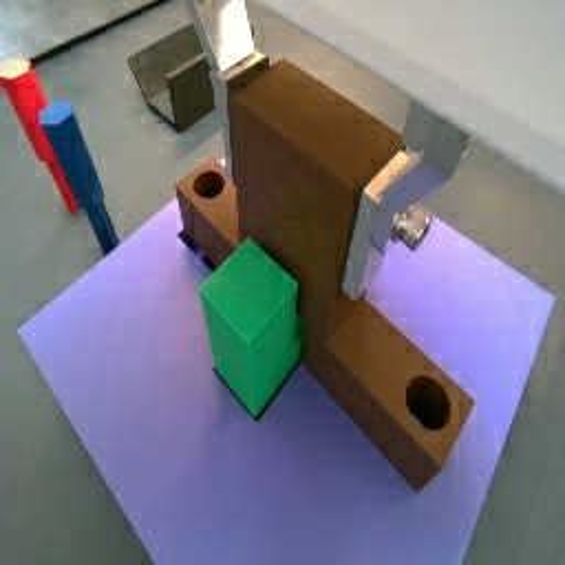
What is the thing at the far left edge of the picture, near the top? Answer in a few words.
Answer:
A red peg-like piece
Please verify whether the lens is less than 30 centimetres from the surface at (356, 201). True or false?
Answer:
True.
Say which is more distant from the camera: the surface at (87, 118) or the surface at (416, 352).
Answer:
The surface at (87, 118).
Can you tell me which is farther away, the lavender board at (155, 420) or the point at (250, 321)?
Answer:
The lavender board.
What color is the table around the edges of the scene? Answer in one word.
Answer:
Gray
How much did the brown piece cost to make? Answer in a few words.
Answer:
Can't tell from the photo
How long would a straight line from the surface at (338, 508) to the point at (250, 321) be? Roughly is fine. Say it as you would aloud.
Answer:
Eight centimetres.
